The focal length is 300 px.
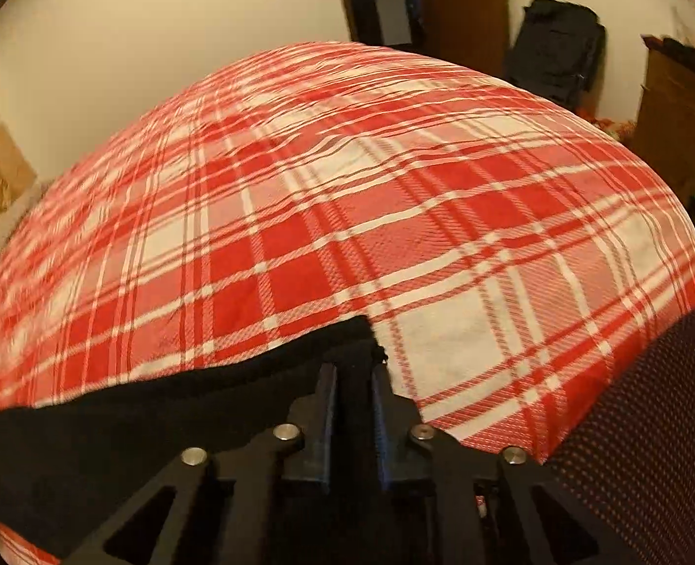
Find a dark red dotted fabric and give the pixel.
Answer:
(656, 437)

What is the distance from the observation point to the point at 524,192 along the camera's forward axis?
0.175m

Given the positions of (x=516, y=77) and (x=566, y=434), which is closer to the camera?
(x=566, y=434)

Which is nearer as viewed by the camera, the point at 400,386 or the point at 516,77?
the point at 400,386

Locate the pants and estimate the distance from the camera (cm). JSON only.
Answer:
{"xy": [150, 428], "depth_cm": 12.5}

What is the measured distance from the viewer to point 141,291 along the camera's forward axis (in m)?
0.193

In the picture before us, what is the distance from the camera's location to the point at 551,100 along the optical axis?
113.6cm

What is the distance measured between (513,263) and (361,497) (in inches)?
5.39

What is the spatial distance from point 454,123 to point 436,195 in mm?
119

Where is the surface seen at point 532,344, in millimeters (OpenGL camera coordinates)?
(89, -29, -123)

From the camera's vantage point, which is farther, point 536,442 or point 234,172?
point 234,172

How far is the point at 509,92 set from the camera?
303 millimetres

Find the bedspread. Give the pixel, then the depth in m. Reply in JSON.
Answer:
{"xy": [347, 201], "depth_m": 0.201}

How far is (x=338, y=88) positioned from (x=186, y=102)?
64.7 cm

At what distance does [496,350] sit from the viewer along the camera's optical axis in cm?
12.6

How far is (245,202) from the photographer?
0.758 ft

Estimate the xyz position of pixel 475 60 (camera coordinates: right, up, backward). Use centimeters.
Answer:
(101.1, 178.2, -176.9)

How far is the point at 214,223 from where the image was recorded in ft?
0.733

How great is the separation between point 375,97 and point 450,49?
2.562 meters

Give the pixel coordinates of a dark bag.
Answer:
(558, 49)

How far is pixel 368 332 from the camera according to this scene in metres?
0.140
